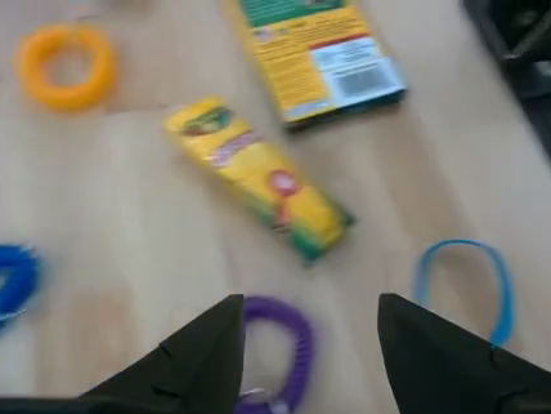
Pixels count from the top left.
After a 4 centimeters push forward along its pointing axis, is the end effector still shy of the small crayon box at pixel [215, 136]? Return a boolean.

true

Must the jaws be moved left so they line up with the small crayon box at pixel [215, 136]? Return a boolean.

true

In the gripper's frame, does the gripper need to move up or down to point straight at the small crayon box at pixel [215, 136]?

up

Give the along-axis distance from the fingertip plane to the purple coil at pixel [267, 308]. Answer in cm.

6.5

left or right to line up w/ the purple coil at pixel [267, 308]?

left

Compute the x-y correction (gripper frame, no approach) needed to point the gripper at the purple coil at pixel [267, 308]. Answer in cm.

left by 1.5, then down by 3.7

